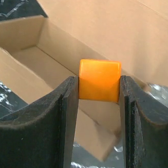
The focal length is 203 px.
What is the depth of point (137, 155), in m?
0.078
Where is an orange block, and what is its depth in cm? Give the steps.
Location: (98, 80)
Edges: (97, 100), (101, 59)
Apparent size = sqrt((101 - 97)^2 + (100 - 59)^2) = 41 px
Actual size: about 2.8 cm
Depth = focal length * actual size / apparent size = 203 * 2.8 / 41 = 13.9 cm
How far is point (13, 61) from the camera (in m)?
0.196
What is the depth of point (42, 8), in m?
0.317
